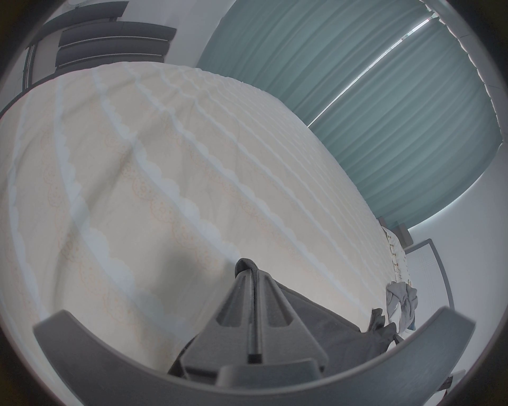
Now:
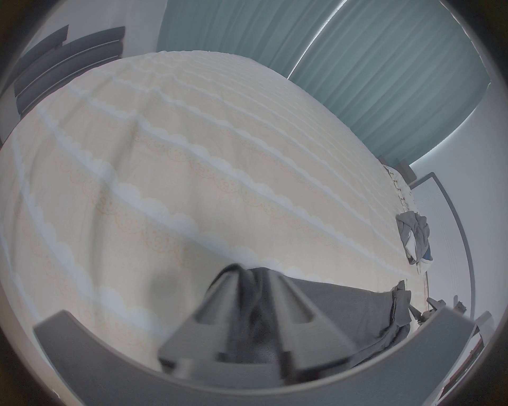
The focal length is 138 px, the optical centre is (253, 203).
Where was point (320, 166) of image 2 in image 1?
[321, 238]
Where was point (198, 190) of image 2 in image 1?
[175, 262]
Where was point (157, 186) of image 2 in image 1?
[129, 246]
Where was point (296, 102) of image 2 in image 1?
[311, 156]
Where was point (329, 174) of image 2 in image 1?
[329, 247]
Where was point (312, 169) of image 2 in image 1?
[312, 242]
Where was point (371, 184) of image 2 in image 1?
[368, 252]
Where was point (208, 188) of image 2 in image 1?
[187, 262]
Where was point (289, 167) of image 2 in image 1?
[287, 241]
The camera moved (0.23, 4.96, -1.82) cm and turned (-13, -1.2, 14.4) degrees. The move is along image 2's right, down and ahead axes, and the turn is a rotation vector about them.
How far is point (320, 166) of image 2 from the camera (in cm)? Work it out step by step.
Match in image 1: (321, 238)
Lens distortion: too large to triangulate
Estimated depth ≈ 25.0 cm
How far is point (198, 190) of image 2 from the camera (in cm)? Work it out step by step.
Match in image 1: (175, 262)
Lens distortion: too large to triangulate
Estimated depth ≈ 12.2 cm
